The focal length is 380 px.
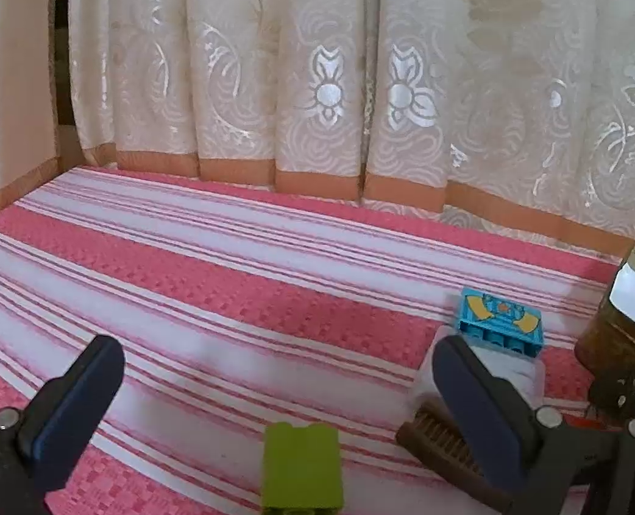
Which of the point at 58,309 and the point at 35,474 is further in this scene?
the point at 58,309

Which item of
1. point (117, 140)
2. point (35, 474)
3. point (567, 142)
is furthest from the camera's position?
point (117, 140)

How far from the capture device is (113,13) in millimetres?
310

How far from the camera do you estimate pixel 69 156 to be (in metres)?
0.442

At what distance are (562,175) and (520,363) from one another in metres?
0.250

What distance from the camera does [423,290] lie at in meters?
0.293

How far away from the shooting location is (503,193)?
1.237ft

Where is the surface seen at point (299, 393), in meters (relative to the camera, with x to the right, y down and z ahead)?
(-0.009, 0.076, 0.199)

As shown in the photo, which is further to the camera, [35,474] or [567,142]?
[567,142]

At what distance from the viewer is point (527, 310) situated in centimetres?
23.2

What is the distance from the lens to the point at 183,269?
0.917 ft

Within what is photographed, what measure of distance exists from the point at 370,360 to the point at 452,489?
9.7 cm

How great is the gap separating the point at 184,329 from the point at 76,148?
15.26 inches

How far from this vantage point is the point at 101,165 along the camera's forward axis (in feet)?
1.449

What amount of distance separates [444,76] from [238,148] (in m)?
0.235

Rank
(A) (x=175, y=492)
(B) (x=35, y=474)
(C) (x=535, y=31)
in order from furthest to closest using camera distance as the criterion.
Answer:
1. (C) (x=535, y=31)
2. (A) (x=175, y=492)
3. (B) (x=35, y=474)

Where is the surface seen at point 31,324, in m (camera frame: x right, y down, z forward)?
(-0.196, 0.051, 0.200)

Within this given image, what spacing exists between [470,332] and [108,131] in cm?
46.7

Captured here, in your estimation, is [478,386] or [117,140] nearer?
[478,386]

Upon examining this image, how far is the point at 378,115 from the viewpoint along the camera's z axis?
34.1 cm

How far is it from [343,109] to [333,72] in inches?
1.53

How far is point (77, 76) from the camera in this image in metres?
0.368

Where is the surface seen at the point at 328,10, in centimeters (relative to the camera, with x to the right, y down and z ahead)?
(1.6, -22.2, 28.3)
